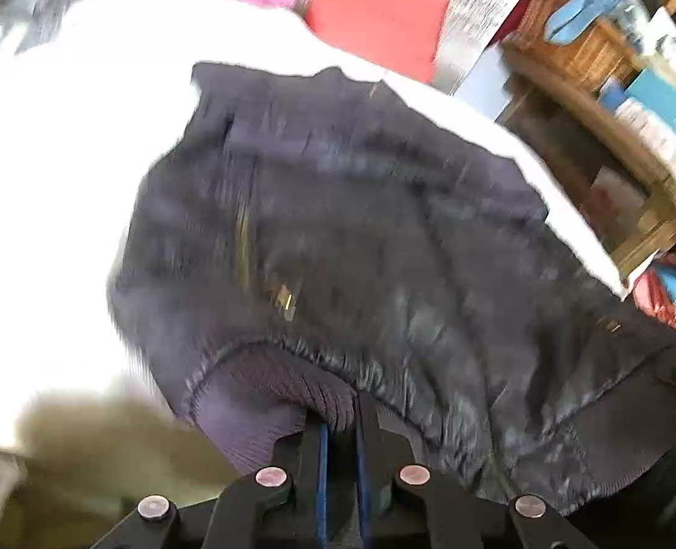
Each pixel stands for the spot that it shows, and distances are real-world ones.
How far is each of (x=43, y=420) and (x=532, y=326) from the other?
390mm

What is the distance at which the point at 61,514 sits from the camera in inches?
5.91

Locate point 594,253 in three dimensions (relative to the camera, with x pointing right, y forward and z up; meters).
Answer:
(0.522, 0.638, 0.052)

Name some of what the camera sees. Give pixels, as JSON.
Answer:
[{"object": "ribbed hem", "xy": [269, 393]}, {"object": "dark padded jacket", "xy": [367, 252]}]

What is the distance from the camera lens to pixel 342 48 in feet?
2.672

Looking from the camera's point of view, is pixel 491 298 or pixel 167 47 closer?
pixel 491 298

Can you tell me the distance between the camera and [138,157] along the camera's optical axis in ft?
0.972

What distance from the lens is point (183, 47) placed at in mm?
540

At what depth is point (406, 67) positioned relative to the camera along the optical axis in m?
0.887

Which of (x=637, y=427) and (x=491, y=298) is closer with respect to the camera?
(x=637, y=427)

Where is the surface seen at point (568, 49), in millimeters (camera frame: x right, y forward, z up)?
(584, 698, 590)

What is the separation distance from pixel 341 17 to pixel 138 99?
682mm

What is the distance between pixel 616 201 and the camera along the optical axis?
2.811ft

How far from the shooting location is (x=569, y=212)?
71.7 cm

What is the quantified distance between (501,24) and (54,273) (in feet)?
4.324

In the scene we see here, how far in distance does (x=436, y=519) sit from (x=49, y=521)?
0.794ft

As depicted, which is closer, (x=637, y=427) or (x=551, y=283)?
(x=637, y=427)

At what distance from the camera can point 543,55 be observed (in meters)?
0.775
